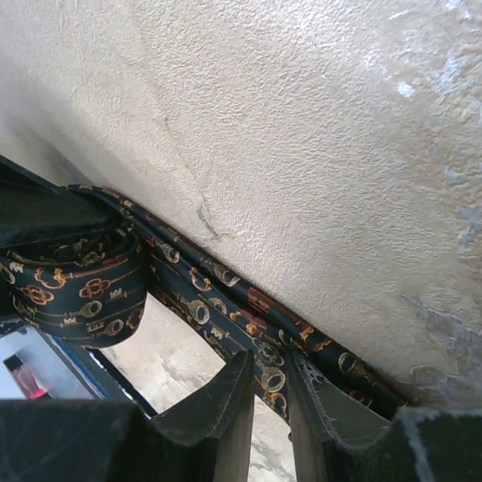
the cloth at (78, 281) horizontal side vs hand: left
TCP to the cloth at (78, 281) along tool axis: 3 cm
